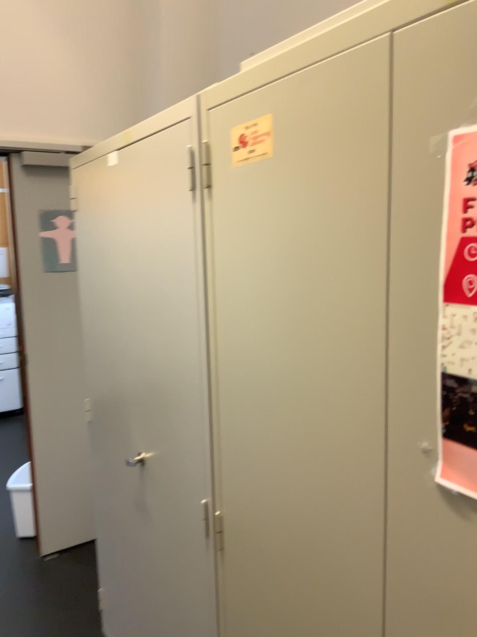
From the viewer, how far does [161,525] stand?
1.48 metres

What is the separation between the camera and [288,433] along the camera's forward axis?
3.04 ft

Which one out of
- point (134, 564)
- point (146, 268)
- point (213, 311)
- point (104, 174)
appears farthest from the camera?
point (134, 564)

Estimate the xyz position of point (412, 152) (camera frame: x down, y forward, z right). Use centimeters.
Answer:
(-19, 64, 21)

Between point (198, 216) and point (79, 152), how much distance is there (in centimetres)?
166

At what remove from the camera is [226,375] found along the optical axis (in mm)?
1086

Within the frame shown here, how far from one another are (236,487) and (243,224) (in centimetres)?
54

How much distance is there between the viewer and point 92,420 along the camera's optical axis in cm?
207

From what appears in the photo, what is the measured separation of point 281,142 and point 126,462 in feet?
3.93

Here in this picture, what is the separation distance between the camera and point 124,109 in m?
2.70

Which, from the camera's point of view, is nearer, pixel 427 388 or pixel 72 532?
pixel 427 388

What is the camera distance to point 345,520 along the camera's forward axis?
0.82 metres

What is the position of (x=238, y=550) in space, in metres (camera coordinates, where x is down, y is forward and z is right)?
(0.50, 1.12, 0.00)

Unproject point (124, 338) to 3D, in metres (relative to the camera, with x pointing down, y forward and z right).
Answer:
(0.08, 1.60, -0.34)

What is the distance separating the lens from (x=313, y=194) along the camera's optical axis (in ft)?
2.64

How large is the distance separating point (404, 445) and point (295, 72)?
57 centimetres

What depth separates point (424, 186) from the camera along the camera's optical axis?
0.63 m

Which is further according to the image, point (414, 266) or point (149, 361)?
point (149, 361)

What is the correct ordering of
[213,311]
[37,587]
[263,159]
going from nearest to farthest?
[263,159] < [213,311] < [37,587]

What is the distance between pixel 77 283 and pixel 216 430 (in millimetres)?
1181

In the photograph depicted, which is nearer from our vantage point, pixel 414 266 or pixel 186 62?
pixel 414 266

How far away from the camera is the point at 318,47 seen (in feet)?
2.51

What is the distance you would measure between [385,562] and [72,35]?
2622 mm
